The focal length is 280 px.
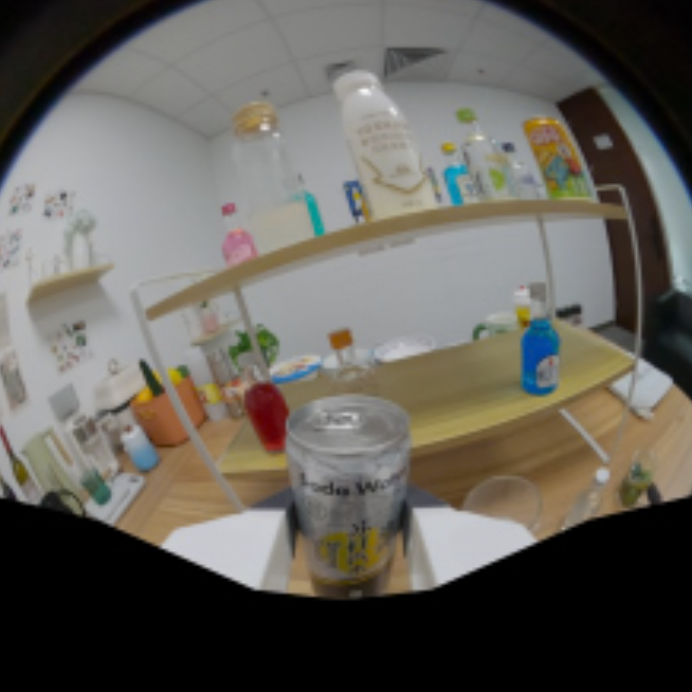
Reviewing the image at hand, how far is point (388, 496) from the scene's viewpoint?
98 mm

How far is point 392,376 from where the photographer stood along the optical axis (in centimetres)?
34.7

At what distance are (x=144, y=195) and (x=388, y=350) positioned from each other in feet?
4.686

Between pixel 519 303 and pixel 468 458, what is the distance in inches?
17.67

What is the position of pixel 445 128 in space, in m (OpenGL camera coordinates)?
(0.787, 1.711, -1.541)

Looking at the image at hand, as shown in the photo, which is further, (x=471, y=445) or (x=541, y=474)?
(x=471, y=445)

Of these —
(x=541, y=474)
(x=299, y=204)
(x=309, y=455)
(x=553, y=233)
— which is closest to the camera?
(x=309, y=455)

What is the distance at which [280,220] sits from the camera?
0.185 metres

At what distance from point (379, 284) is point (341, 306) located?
325 mm

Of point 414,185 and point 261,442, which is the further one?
point 261,442

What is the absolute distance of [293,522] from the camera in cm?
11.1

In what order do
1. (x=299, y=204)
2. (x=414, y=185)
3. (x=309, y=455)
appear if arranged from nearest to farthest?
(x=309, y=455)
(x=414, y=185)
(x=299, y=204)

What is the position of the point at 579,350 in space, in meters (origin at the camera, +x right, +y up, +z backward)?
(0.284, -0.004, -0.246)

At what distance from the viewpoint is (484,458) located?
352 millimetres

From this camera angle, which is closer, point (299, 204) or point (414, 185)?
point (414, 185)

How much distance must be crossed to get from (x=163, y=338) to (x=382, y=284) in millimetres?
1478

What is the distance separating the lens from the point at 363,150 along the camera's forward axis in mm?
162

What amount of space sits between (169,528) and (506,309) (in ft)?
7.755

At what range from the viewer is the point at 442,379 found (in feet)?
0.980

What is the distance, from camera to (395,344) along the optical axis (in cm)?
68.3

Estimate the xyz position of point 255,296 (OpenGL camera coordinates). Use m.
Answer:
(-0.701, 0.384, -2.055)

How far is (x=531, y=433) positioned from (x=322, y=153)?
6.928 feet

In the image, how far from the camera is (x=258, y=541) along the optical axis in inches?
2.88
